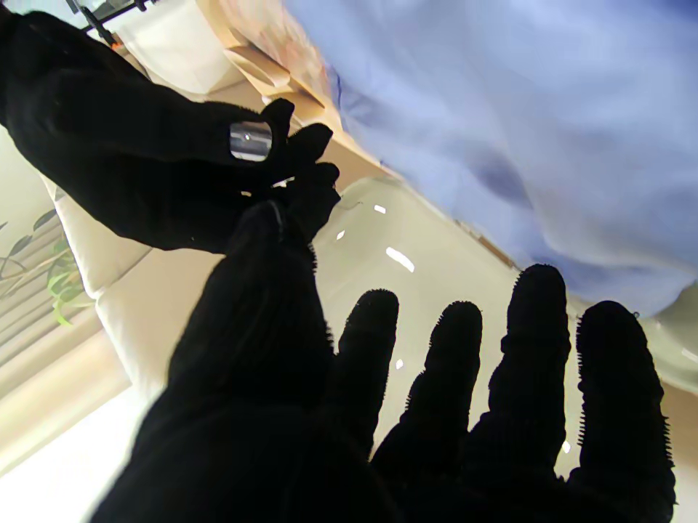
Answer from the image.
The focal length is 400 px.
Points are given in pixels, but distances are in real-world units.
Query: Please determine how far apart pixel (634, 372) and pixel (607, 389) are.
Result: 0.8 cm
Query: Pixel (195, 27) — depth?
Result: 82.4 cm
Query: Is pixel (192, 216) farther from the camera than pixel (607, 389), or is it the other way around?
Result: pixel (192, 216)
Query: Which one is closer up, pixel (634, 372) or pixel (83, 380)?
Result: pixel (634, 372)
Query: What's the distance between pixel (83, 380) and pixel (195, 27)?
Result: 72.5 cm
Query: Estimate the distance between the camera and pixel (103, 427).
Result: 38.0 cm
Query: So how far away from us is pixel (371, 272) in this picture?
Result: 42.3 cm
